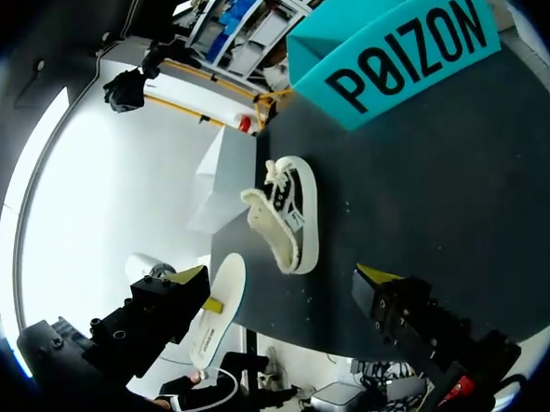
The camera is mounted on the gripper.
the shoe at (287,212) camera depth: 0.35m
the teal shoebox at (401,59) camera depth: 0.18m
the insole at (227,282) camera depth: 0.34m
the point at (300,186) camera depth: 0.39m
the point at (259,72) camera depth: 2.20m
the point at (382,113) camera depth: 0.29m
